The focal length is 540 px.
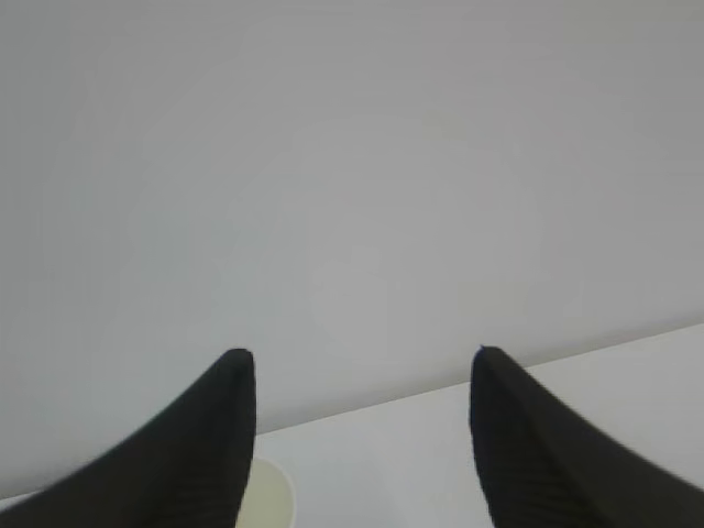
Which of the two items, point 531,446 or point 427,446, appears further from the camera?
point 427,446

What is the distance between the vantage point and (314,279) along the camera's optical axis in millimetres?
450

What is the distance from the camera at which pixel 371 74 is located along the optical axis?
0.38m

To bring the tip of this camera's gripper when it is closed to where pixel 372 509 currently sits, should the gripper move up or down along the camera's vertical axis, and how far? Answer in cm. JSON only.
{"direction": "down", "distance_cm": 16.5}

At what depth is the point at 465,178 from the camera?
1.453 feet

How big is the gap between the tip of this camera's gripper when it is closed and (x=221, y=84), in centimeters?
29.0

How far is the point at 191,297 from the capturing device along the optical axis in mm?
428

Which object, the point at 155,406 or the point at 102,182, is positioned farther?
the point at 155,406

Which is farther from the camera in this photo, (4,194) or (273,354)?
(273,354)

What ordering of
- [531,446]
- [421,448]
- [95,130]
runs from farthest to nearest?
1. [421,448]
2. [95,130]
3. [531,446]

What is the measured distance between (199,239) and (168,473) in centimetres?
34.8

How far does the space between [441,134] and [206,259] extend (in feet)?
0.67

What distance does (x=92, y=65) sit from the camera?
13.22 inches

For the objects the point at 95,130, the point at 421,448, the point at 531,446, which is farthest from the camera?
the point at 421,448

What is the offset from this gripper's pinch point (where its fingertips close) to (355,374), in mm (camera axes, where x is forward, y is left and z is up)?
(389, -1, -90)

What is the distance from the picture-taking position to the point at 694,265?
56.2 cm

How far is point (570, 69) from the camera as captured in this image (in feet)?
1.38

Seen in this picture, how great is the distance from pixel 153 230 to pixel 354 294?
17.2 cm

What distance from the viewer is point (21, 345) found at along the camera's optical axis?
41.0 centimetres

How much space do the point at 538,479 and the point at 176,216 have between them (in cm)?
35.3

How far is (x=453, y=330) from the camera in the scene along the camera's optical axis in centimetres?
51.7

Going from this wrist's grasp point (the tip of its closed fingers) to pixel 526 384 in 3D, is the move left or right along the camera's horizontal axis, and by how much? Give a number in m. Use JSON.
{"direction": "right", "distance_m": 0.030}

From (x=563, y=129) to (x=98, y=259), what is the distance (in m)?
0.38

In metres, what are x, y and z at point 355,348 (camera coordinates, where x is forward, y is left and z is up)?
(0.496, -0.003, -0.094)

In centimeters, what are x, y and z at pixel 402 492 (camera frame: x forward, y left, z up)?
(41.9, -3.8, -18.9)

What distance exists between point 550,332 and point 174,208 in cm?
38.5

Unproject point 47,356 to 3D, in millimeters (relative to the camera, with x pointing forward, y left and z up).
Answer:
(420, 234, -85)
